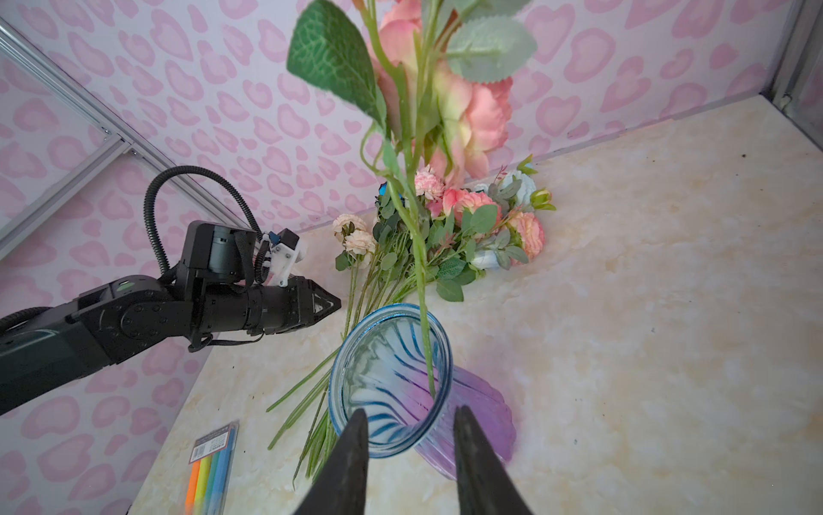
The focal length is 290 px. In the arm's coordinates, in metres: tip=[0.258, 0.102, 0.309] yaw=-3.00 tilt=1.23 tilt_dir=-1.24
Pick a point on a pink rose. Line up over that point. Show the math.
Pink rose: pixel (524, 222)
Spot straight below the gripper: (543, 493)
Error right in the picture ≈ 0.070 m (measured parallel to the ground, though from here the point appears left of the landing spot)
Error up in the picture ≈ 0.283 m
Picture right, in the arm's axes = (cos(yaw), sin(yaw)) = (cos(-3.00), sin(-3.00)) = (-0.990, -0.141)
Picture up, in the arm's axes = (-sin(yaw), cos(yaw)) = (0.141, -0.990)
Move = error right * picture right + error up * picture up = 0.070 * (-0.990, -0.141) + 0.283 * (0.141, -0.990) = (-0.029, -0.290) m
Goal = tip + move = (0.258, 0.102) + (-0.029, -0.290) = (0.229, -0.188) m
Distance to move = sqrt((-0.029)^2 + (-0.290)^2) = 0.291 m
Lined up before moving (within 0.02 m)? 0.291 >= 0.02, so no
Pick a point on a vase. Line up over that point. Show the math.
Vase: pixel (378, 381)
Spot straight below the gripper: (543, 493)
Error right in the picture ≈ -0.086 m
Error up in the picture ≈ 0.062 m
Picture right, in the arm's axes = (cos(yaw), sin(yaw)) = (cos(-3.00), sin(-3.00)) = (-0.990, -0.141)
Picture up, in the arm's axes = (-sin(yaw), cos(yaw)) = (0.141, -0.990)
Move = error right * picture right + error up * picture up = -0.086 * (-0.990, -0.141) + 0.062 * (0.141, -0.990) = (0.094, -0.049) m
Goal = tip + move = (0.258, 0.102) + (0.094, -0.049) = (0.352, 0.053) m
Distance to move = sqrt(0.094^2 + (-0.049)^2) = 0.106 m
Lined up before moving (within 0.02 m)? 0.106 >= 0.02, so no
